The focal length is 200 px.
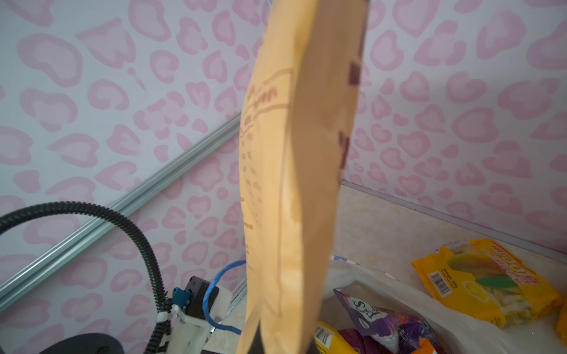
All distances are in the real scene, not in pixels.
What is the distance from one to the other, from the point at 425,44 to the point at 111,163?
64.4 cm

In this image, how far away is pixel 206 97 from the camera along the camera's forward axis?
0.474 m

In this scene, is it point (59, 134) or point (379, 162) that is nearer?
point (59, 134)

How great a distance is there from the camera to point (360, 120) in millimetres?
570

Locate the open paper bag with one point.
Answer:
(383, 288)

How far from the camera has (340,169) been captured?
58mm

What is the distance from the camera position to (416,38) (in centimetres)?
37.2

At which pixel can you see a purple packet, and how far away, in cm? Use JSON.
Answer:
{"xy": [387, 324], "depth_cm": 29.8}

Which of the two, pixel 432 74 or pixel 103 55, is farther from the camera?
pixel 432 74

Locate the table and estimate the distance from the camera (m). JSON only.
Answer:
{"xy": [383, 214], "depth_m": 0.601}

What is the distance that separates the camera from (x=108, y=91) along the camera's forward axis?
37.0cm

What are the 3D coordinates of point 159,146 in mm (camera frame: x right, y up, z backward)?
(-272, 67, -441)

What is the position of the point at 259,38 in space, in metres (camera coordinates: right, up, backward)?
(-0.059, 0.340, -0.514)

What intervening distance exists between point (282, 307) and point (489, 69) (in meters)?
0.483

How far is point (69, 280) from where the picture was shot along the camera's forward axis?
0.400 metres

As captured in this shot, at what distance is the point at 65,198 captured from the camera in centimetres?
36.8

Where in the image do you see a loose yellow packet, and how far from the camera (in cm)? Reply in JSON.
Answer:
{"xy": [478, 282], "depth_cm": 36.0}

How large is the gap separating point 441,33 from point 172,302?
21.47 inches

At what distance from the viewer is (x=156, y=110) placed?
1.383 ft

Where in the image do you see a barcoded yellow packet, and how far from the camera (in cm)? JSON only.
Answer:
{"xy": [328, 340], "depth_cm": 29.5}

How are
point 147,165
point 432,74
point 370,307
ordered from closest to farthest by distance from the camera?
point 370,307
point 432,74
point 147,165

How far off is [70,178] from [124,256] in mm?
190
